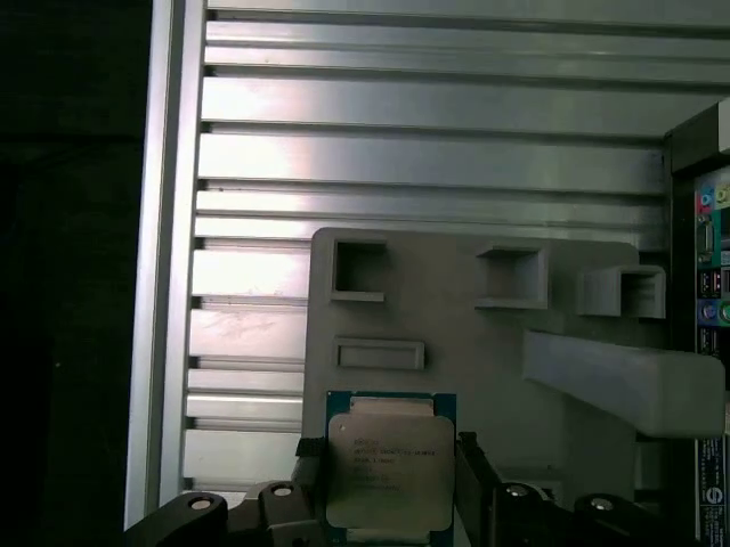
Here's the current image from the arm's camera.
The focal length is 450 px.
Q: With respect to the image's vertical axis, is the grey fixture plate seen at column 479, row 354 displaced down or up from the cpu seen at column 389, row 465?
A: up
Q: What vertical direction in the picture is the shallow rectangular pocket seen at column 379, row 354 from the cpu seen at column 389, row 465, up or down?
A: up
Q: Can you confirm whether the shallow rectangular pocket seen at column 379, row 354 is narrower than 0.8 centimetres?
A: nope
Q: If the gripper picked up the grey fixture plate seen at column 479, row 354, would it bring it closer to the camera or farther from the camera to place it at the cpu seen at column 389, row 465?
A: closer
